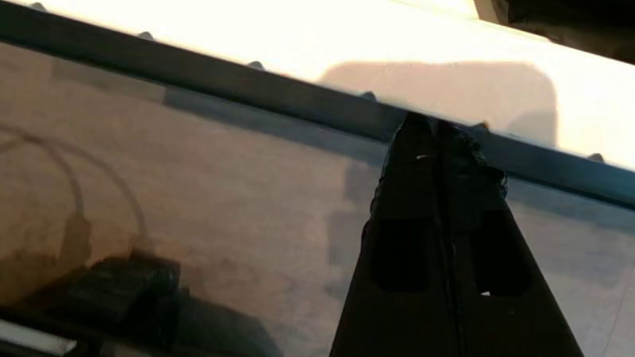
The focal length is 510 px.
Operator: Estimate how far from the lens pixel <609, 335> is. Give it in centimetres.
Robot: 49.1cm.
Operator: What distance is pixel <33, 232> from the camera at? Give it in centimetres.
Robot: 59.0cm.
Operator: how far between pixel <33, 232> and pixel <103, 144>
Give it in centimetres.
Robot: 12.4cm.
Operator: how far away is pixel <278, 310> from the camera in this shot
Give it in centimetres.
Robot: 54.9cm.
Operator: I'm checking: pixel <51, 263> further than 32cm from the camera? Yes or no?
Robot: Yes.
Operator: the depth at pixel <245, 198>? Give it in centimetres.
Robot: 54.5cm.
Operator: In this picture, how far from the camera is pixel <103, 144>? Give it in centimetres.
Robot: 56.6cm.
